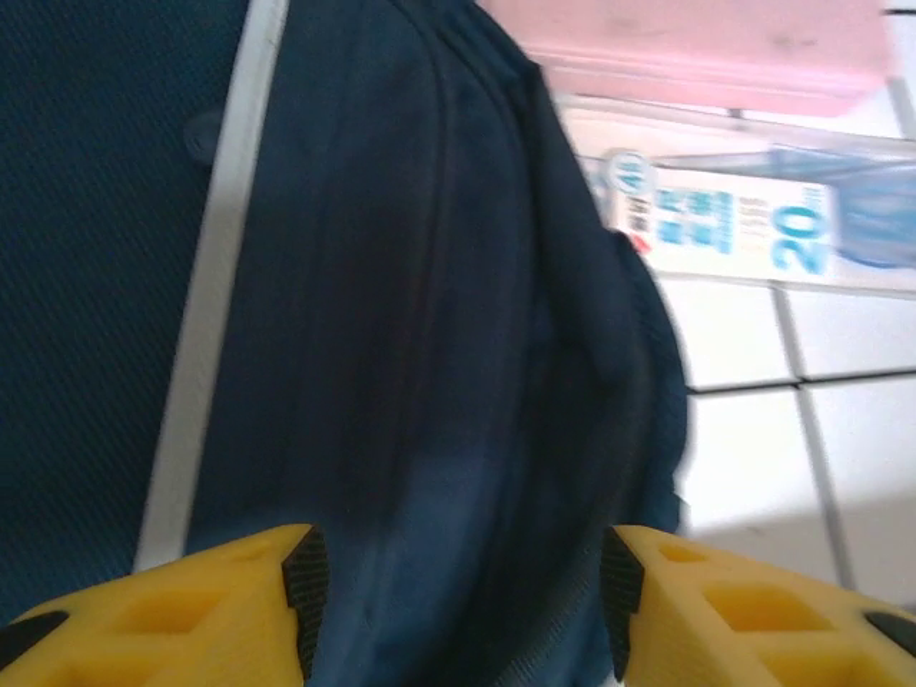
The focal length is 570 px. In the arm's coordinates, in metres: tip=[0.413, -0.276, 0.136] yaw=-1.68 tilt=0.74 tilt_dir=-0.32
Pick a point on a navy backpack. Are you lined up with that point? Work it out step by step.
Navy backpack: pixel (427, 368)
Spot straight below the gripper: (421, 531)
Offset right in the image ≈ -0.001 m
Offset up in the image ≈ 0.042 m
Image right, in the arm's axes = (cos(yaw), sin(yaw)) = (cos(-1.68), sin(-1.68)) = (-0.109, -0.994)
Image up, in the arm's axes = (-sin(yaw), cos(yaw)) = (0.994, -0.109)
Move = offset right × image right + offset up × image up = -0.001 × (-0.109, -0.994) + 0.042 × (0.994, -0.109) = (0.042, -0.004) m
New position = tip + move = (0.413, -0.276) + (0.042, -0.004) = (0.455, -0.280) m
Distance to move = √(0.042² + (-0.004)²) = 0.042 m
Lined up (within 0.02 m)? 0.042 ≥ 0.02, so no
